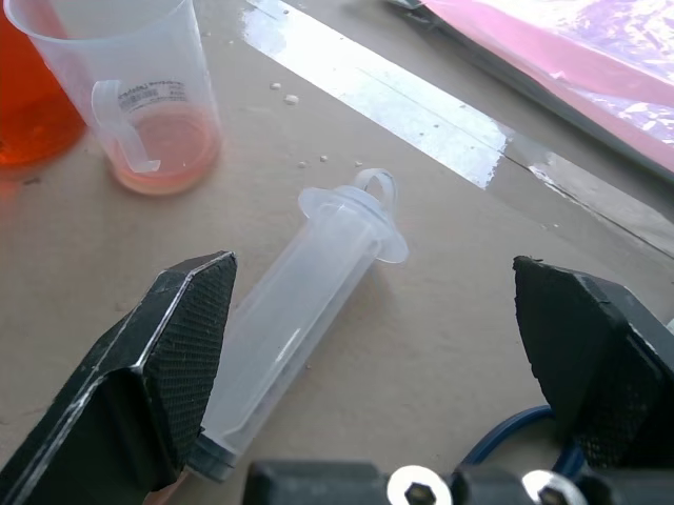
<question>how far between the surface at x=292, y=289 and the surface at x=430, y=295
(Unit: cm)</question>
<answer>Roughly 6.0 cm in a straight line.</answer>
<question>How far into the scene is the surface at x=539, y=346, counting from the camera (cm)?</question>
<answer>8.5 cm from the camera.</answer>
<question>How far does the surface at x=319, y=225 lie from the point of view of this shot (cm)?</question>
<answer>Its depth is about 18.2 cm.</answer>
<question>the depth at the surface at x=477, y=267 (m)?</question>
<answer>Depth: 0.188 m.</answer>
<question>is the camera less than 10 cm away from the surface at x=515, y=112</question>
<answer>No</answer>
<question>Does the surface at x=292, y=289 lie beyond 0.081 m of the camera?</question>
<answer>Yes</answer>
